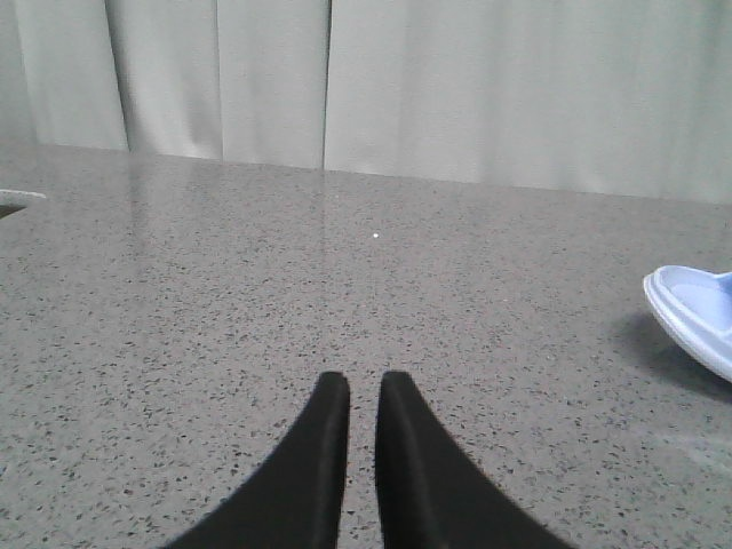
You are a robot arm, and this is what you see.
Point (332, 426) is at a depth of 0.088 metres.
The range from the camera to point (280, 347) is 0.300 metres.
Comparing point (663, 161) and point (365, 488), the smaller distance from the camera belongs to point (365, 488).
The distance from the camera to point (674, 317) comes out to 0.277 metres.
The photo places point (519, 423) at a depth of 0.253 metres.
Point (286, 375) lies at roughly 0.277 metres from the camera.
